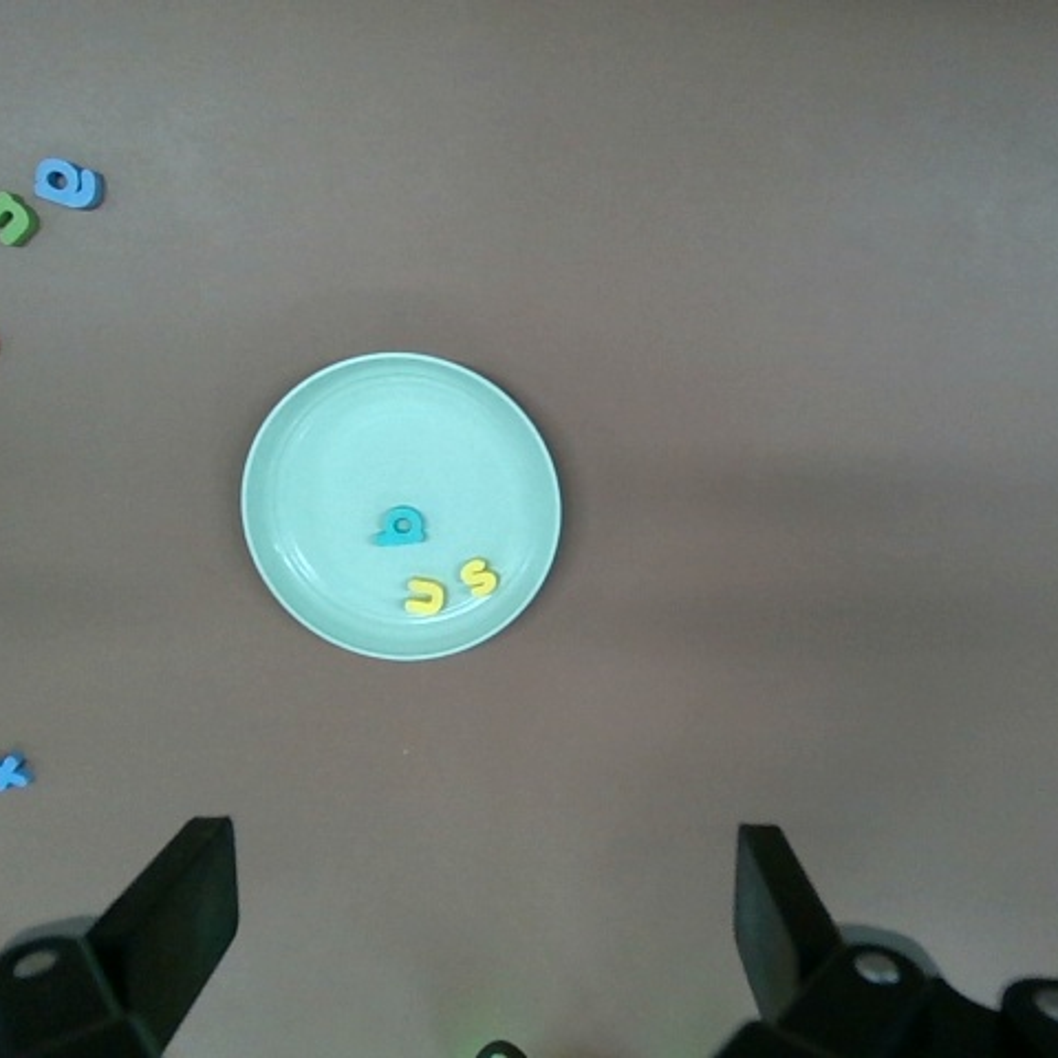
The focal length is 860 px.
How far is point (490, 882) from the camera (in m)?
0.642
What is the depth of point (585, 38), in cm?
49.0
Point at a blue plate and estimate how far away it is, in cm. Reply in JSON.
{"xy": [400, 490], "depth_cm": 55.2}
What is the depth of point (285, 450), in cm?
53.3
